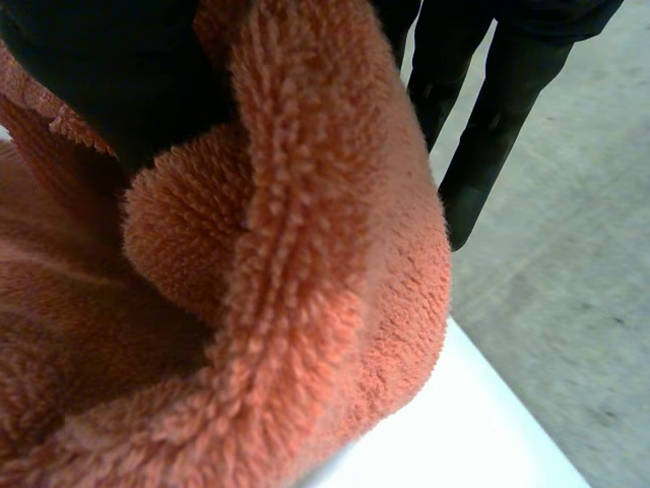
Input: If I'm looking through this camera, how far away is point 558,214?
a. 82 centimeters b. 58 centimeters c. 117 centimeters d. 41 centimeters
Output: b
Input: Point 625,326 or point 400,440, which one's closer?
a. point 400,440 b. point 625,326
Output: a
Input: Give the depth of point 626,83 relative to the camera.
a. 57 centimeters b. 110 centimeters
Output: a
